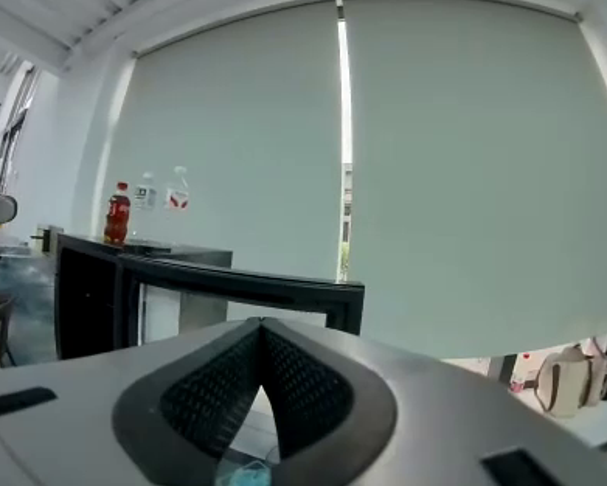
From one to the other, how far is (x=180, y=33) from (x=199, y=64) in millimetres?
437

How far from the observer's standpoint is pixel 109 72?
3.901 feet

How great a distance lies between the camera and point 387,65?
978 millimetres

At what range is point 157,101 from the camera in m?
1.280

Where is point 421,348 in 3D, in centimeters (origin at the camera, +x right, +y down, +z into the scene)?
(51.4, 46.0, 97.2)

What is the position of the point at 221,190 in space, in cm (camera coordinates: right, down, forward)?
(-43.0, -27.5, 116.4)

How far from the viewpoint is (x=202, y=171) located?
1190mm

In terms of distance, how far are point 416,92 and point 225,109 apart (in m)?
1.019

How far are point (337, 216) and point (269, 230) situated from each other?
32.4 centimetres

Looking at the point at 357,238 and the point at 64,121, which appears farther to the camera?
the point at 64,121

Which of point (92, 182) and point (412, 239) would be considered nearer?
point (412, 239)

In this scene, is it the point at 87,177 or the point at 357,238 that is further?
the point at 87,177

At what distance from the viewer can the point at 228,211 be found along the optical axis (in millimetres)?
1154

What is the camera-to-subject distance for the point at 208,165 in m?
1.180

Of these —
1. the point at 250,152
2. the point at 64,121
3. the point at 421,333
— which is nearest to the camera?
the point at 421,333

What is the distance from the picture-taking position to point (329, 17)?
1027 mm

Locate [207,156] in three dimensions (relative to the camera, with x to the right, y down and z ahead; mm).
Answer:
(-533, -484, 1183)

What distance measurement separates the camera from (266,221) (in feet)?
3.651

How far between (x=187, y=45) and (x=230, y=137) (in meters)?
0.987

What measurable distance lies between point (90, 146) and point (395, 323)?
222.0 cm

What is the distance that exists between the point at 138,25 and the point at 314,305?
2374 mm

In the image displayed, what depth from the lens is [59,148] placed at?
127.3cm

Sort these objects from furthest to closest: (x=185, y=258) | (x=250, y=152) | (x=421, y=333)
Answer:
(x=250, y=152), (x=421, y=333), (x=185, y=258)
